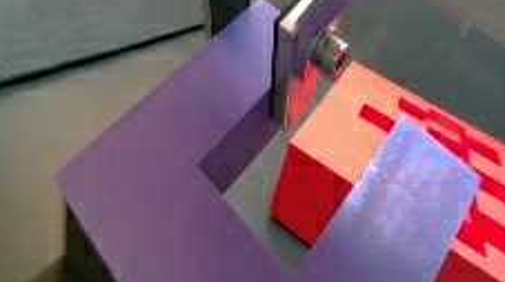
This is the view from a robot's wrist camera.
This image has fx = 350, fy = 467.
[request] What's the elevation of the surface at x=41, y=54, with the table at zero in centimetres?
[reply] approx. 1.6 cm
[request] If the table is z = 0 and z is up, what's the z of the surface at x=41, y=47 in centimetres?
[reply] approx. 1.9 cm
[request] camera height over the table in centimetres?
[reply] approx. 15.3 cm
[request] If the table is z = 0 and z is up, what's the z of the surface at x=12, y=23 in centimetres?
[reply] approx. 3.2 cm
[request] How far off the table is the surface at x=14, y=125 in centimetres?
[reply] approx. 0.0 cm
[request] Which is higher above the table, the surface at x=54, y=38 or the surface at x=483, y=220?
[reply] the surface at x=483, y=220
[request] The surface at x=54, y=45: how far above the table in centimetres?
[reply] approx. 1.9 cm
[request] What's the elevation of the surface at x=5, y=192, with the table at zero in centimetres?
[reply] approx. 0.0 cm
